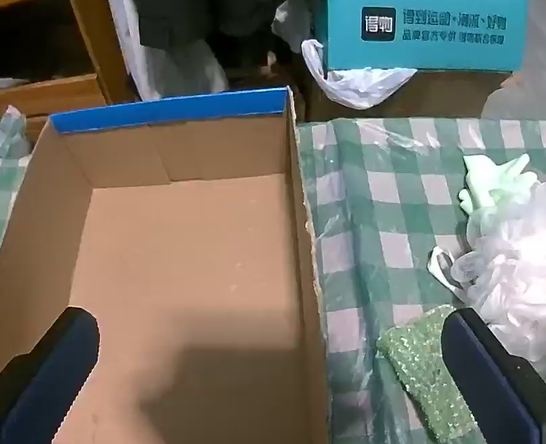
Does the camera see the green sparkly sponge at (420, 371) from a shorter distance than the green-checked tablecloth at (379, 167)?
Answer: Yes.
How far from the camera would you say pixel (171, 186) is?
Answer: 42.0 cm.
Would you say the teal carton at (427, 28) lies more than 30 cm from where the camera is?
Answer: Yes.
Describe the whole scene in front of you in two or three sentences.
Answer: An open, empty cardboard box with a blue strip along its far edge sits on the left, on a green and white covering. To the right are a pale green hand-shaped item, a white mesh bath puff and a sparkly green pad. Behind them are a teal carton with Chinese writing, some white plastic bags and wooden furniture.
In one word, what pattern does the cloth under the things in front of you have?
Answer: Checked
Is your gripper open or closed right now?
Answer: It's wide open.
